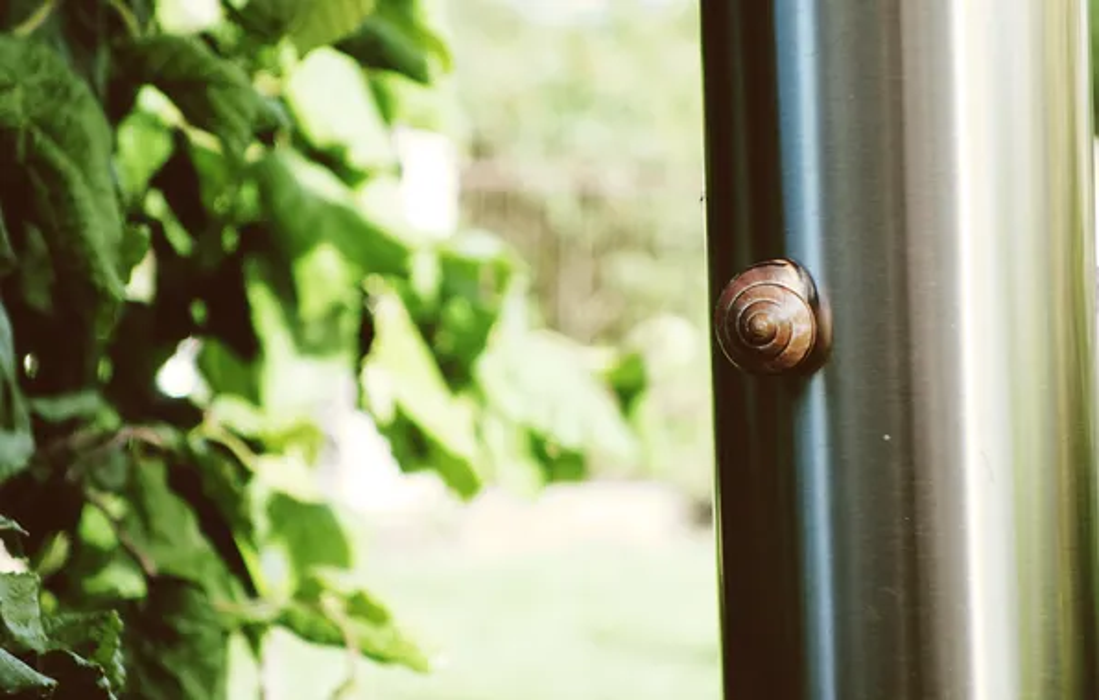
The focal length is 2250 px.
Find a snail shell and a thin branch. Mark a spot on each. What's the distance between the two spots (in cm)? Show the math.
Snail shell: at (773, 319), depth: about 41.4 cm
Thin branch: at (122, 535), depth: about 52.7 cm
Difference in the image plane: about 15.0 cm
Depth difference = 52.7 - 41.4 = 11.3 cm
Total distance = sqrt(difference in the image plane^2 + depth difference^2) = sqrt(15.0^2 + 11.3^2) = 18.8 cm
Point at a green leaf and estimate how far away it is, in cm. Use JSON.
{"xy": [421, 391], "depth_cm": 60.4}
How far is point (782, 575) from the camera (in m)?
0.417
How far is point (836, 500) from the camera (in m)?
0.414
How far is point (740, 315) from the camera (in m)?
0.418
